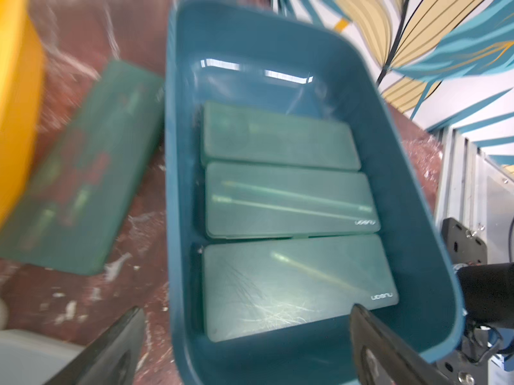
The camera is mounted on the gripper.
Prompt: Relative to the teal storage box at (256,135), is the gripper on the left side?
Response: yes

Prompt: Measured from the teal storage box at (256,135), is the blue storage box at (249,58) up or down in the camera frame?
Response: up

